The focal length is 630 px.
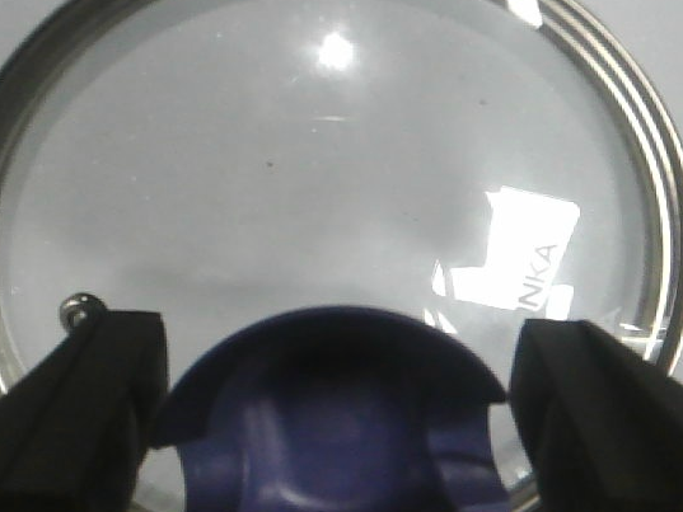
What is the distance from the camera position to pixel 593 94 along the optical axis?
0.139m

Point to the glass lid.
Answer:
(316, 169)

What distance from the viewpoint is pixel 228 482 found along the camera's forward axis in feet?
0.334

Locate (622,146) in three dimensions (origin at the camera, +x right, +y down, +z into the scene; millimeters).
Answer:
(65, -25, 144)

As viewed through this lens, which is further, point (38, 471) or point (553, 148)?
point (553, 148)

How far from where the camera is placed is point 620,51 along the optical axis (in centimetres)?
13.4

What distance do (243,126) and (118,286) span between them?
49 millimetres

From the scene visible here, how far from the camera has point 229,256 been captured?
14.9 centimetres

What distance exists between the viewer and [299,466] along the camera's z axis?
10.5cm

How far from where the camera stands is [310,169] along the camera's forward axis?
142 mm

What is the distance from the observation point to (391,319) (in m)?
0.099

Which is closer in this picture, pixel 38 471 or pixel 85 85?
pixel 38 471

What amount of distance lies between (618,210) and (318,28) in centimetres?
8.3

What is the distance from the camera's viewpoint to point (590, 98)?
139 mm

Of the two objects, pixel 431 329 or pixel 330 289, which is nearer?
pixel 431 329

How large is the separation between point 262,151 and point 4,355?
0.078m

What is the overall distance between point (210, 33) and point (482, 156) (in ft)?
0.217

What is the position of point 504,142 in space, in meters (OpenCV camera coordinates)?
(0.037, -0.026, 0.143)
